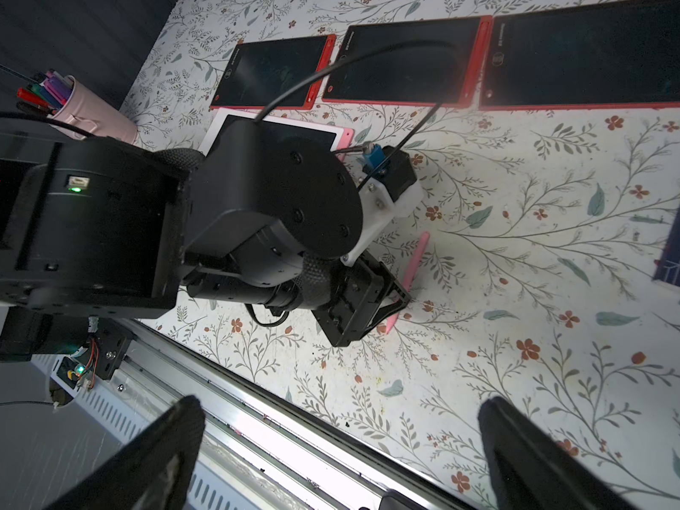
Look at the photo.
Give the depth of the spot at 315,185 relative to the camera.
Answer: 131 mm
How far does the camera sit from the spot at 606,411?
Answer: 240 mm
is the spot at 362,298 closer than 500 mm to the camera
Reply YES or NO.
Answer: YES
Tell me if the spot at 483,476 is farther away than the spot at 325,127. Reply YES or NO.
Answer: NO
How far from the camera would you say the spot at 430,421 is?
Answer: 284 mm
Estimate the true distance between the spot at 483,476 and the spot at 430,421.
Answer: 58 mm
How far into the scene is the spot at 420,287, counting from the camera?
Answer: 322 mm
